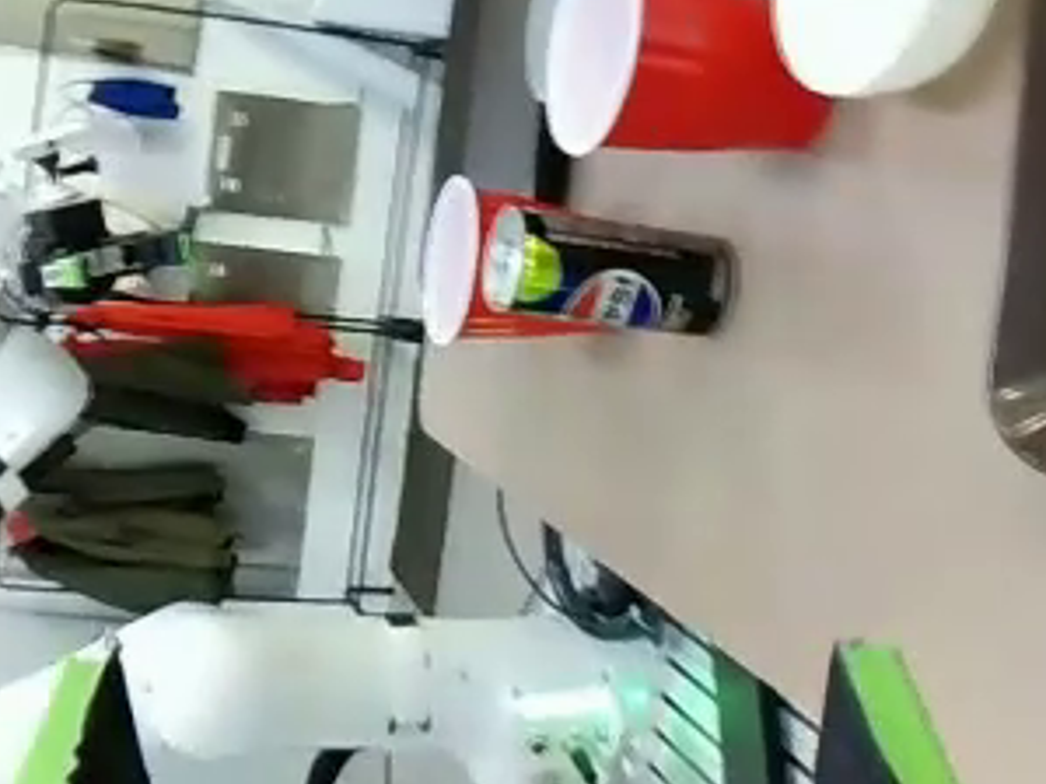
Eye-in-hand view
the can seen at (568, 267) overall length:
120 mm
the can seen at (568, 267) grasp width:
48 mm
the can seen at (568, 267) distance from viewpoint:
587 mm
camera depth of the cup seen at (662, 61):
502 mm
